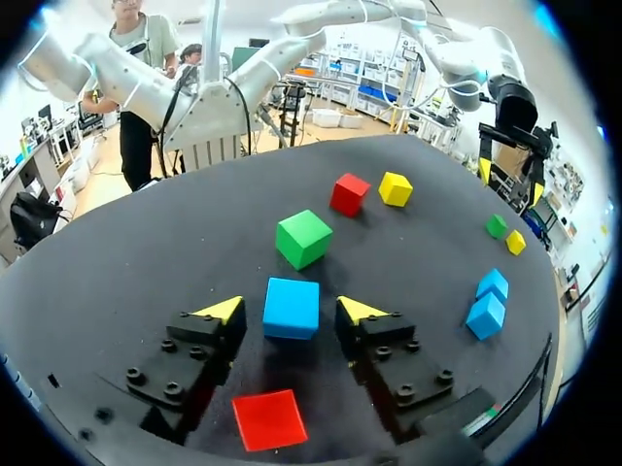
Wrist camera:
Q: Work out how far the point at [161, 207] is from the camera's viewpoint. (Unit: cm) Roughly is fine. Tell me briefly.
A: The distance from the camera to the point at [161, 207] is 19 cm.
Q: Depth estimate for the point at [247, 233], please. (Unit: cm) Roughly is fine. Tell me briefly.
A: Relative to the camera, the point at [247, 233] sits at a depth of 18 cm.
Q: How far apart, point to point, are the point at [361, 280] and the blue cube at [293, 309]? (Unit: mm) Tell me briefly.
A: Going straight from the point at [361, 280] to the blue cube at [293, 309] covers 75 mm.
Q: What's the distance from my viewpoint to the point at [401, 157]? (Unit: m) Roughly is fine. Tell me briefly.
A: The camera sees the point at [401, 157] at a depth of 0.36 m.
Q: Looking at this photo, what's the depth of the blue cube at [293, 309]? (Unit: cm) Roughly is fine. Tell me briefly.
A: The distance between the lens and the blue cube at [293, 309] is 10 cm.
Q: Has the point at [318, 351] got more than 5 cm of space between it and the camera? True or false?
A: True.
